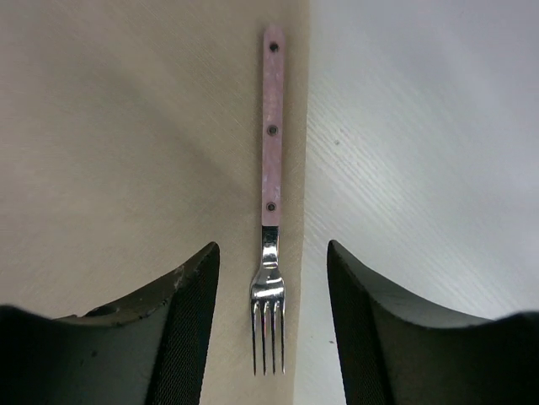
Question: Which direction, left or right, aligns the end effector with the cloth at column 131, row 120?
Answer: left

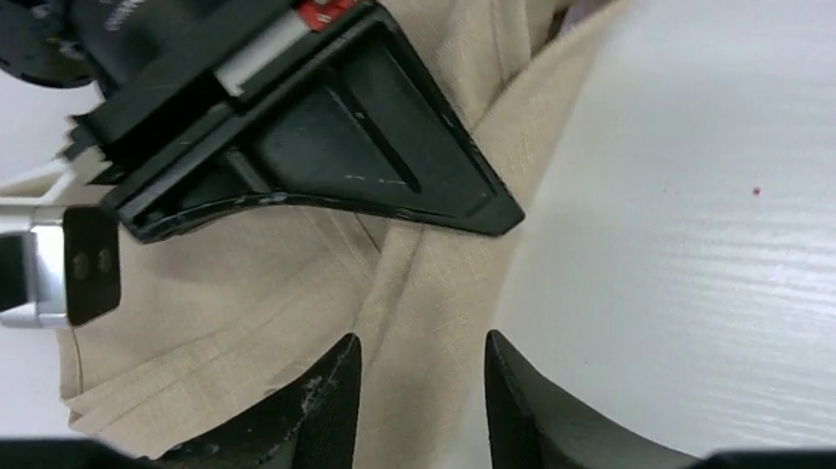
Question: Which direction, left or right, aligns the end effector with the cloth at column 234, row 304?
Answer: left

